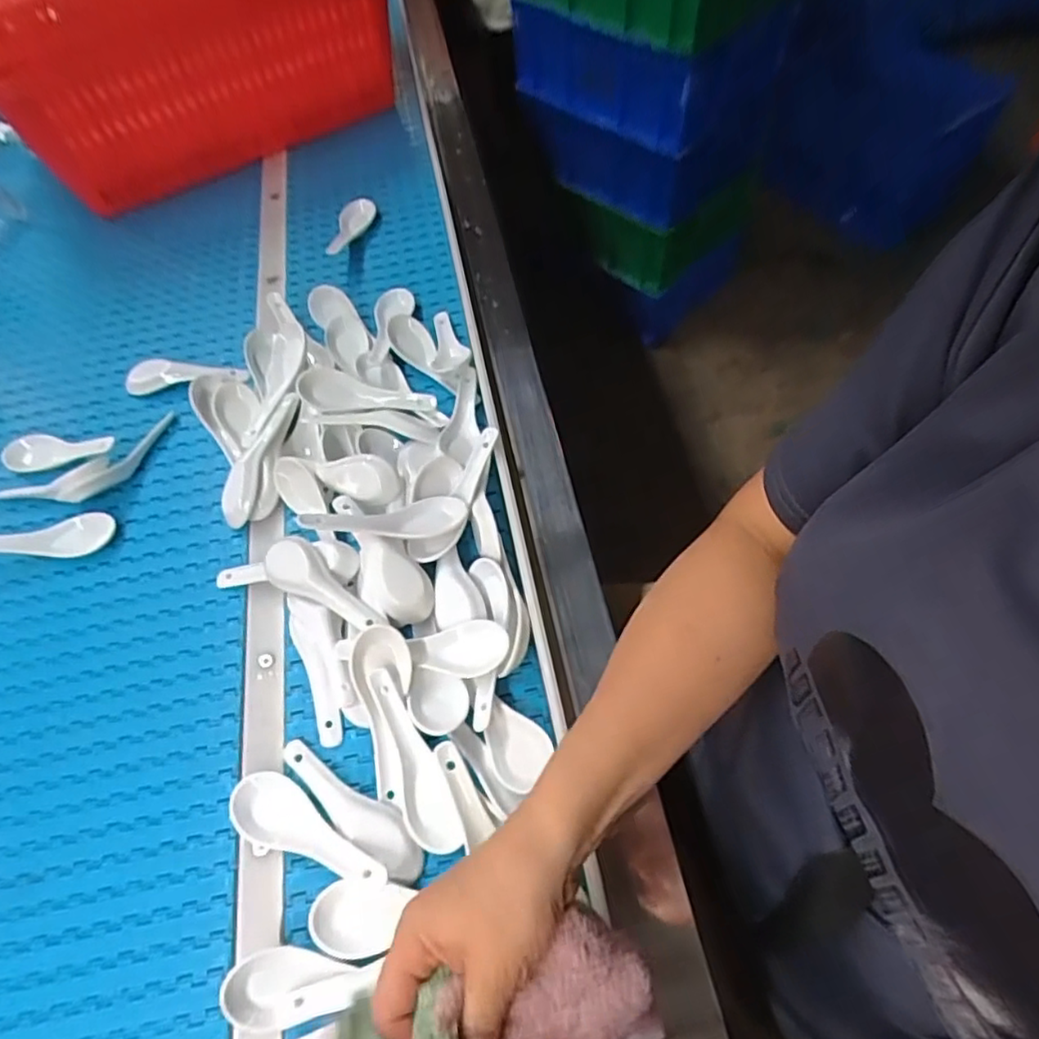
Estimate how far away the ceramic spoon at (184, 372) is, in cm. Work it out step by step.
Opposite edges: (125, 389), (245, 370)
Actual span parallel to the image plane ≈ 12.1 cm
Apparent span = √((245 - 125)² + (389 - 370)²) = 121 px
Focal length ≈ 650 px
Depth = focal length × actual span / apparent span = 650 × 12.1 / 121 = 65.0 cm
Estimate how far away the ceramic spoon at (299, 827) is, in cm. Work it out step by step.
Opposite edges: (263, 771), (380, 883)
Actual span parallel to the image plane ≈ 10.5 cm
Apparent span = √((380 - 263)² + (883 - 771)²) = 162 px
Depth = focal length × actual span / apparent span = 650 × 10.5 / 162 = 42.1 cm
